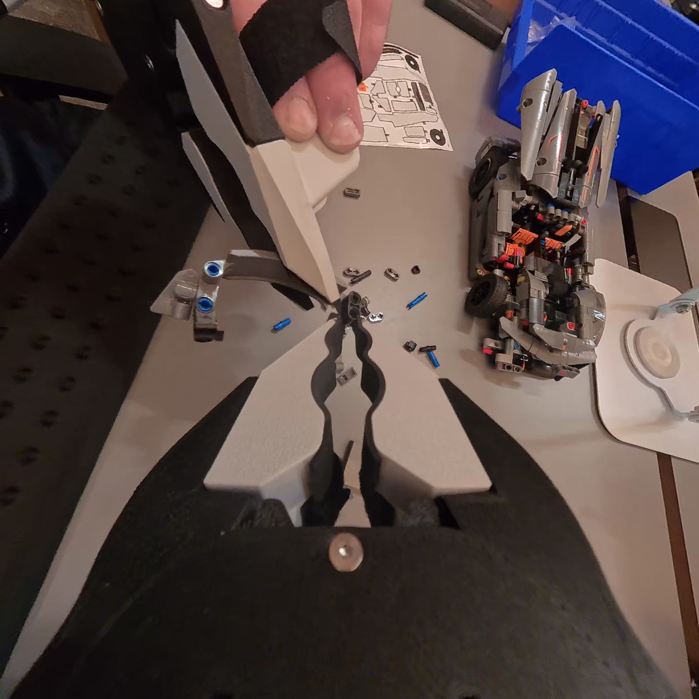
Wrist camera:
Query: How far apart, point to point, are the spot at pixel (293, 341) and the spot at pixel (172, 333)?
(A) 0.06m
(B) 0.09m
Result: B
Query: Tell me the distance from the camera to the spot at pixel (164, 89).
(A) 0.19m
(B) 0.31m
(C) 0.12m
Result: C
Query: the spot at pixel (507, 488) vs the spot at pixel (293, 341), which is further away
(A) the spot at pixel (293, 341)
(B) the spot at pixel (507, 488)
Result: A
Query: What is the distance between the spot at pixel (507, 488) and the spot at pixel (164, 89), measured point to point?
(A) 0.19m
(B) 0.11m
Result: A
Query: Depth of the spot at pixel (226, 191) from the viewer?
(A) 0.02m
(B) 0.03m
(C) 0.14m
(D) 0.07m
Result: C
